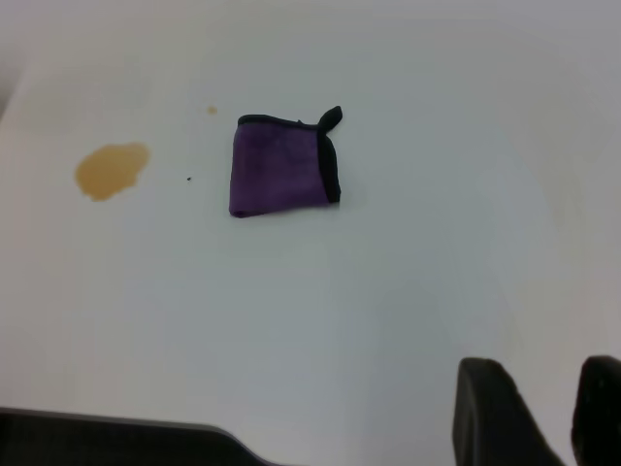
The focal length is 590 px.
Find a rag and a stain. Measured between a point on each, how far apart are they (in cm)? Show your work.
Rag: pixel (282, 171), depth: about 57.3 cm
Stain: pixel (113, 168), depth: about 60.1 cm
Gap in the image plane: about 17.3 cm
Depth gap = 60.1 - 57.3 = 2.8 cm
Distance = sqrt(gap in the image plane^2 + depth gap^2) = sqrt(17.3^2 + 2.8^2) = 17.5 cm
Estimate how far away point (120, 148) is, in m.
0.614
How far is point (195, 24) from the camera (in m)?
0.711
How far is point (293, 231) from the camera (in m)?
0.555
